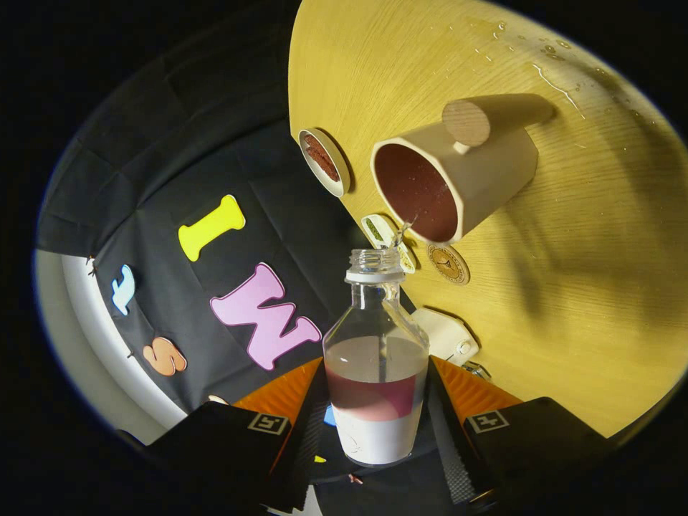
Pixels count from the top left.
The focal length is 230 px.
Please report the distance between the lens and the small round dish at [324, 161].
a: 96.6 centimetres b: 53.2 centimetres
Answer: b
How much distance separates the camera from the small round gold-printed coaster at [448, 264]?
a: 9.2 centimetres b: 4.5 centimetres c: 18.6 centimetres d: 37.6 centimetres
Answer: d
Is the camera closer to the spot at pixel [548, 344] than to the spot at pixel [524, 208]?
a: No b: Yes
Answer: a
The spot at pixel [358, 120]: less than 20 centimetres from camera?
a: No b: Yes
Answer: a
How far back from the lens is the spot at pixel [508, 302]?
a: 28.8 centimetres b: 63.1 centimetres
Answer: a
Report the point-to-point distance between the small round dish at [324, 161] and the small round gold-printed coaster at [448, 264].
a: 39.7 centimetres b: 21.0 centimetres
Answer: a
how far is it the spot at pixel [348, 441] to the spot at pixel [524, 208]
a: 7.0 centimetres b: 17.7 centimetres c: 11.1 centimetres d: 28.3 centimetres
Answer: d
What depth would a depth sensor at the camera report for the spot at pixel [348, 441]?
a: 6.4 centimetres b: 18.9 centimetres c: 11.0 centimetres d: 32.3 centimetres
Answer: c
